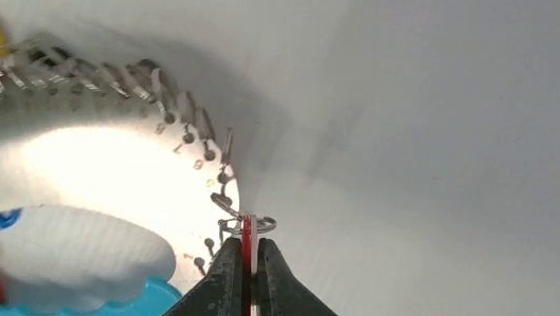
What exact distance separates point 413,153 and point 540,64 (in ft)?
0.19

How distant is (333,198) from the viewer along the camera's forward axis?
0.20m

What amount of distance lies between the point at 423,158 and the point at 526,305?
0.08m

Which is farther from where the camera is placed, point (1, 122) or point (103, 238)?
point (103, 238)

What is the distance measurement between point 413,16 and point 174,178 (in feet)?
0.37

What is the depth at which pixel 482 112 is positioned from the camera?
187 millimetres

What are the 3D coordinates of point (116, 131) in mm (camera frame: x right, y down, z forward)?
(-64, -10, 176)

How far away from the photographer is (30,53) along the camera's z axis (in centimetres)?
17.8

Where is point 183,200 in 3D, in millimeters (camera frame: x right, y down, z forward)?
(-40, 18, 186)

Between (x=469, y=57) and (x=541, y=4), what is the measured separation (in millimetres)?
31

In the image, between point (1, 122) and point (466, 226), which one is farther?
point (466, 226)

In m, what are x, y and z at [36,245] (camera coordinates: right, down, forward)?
(-0.112, 0.040, 0.200)

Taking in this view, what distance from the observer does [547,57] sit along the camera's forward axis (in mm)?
183

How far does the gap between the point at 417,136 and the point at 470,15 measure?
4.9cm

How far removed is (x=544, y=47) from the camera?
18.2 centimetres

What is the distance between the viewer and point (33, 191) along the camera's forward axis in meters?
0.19

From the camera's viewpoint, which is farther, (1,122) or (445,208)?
(445,208)

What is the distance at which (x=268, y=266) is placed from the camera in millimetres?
115

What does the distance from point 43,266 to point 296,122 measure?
13.4 cm

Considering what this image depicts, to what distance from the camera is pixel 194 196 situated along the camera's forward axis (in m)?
0.19

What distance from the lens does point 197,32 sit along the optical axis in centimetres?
18.2
